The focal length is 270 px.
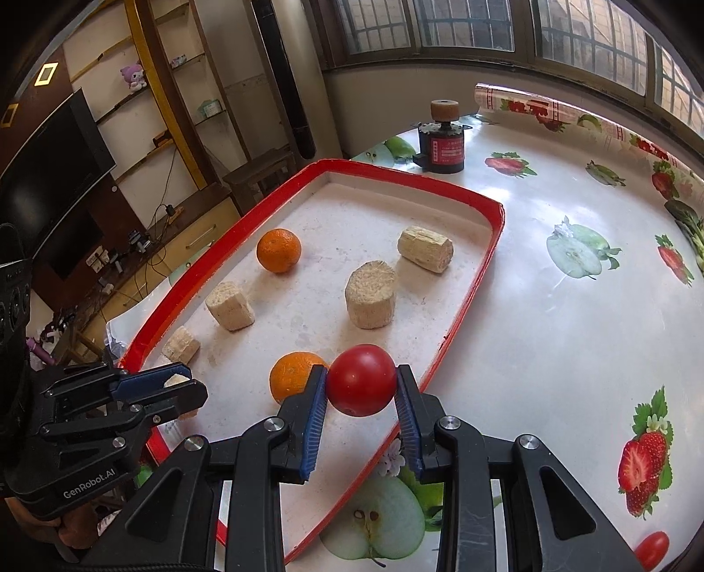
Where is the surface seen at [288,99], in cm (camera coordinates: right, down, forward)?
(-46.2, -132.8, 135.3)

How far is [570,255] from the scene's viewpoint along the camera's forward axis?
0.18 m

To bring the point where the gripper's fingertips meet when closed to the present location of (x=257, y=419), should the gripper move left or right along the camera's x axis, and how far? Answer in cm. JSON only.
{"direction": "left", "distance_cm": 6.4}

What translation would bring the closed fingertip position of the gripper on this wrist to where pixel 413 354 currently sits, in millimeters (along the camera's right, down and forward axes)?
(32, -5, 32)

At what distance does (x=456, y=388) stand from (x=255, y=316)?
0.15 meters

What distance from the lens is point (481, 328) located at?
0.544ft

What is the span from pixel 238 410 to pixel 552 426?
0.20 metres

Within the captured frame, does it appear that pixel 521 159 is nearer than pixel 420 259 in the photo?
No

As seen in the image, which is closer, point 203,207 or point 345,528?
point 345,528

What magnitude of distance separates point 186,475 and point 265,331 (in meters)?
0.14

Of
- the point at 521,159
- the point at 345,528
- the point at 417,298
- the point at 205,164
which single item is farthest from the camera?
the point at 205,164

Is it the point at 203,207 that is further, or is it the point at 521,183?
the point at 203,207

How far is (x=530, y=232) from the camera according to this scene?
21.0cm

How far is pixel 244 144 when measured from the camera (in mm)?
1552

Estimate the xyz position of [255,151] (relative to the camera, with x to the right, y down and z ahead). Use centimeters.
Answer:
(-78.8, -115.7, 172.2)

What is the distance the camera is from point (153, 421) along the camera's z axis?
0.10 m

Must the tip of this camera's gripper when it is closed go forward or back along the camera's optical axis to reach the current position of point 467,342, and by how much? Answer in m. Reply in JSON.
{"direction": "forward", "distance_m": 0.033}

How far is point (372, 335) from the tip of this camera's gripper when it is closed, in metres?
0.05

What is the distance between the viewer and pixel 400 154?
0.32m

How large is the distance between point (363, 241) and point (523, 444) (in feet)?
0.63

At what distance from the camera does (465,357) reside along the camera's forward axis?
15.6 centimetres

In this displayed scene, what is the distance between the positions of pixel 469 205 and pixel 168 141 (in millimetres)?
1983

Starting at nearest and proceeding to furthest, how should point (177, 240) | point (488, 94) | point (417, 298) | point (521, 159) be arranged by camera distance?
point (417, 298), point (521, 159), point (488, 94), point (177, 240)

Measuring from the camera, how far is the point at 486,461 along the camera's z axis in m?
0.06

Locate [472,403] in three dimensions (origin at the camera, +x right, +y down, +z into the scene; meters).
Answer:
(0.064, 0.057, 0.138)

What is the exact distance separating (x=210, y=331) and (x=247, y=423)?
88mm

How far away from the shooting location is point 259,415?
0.15 metres
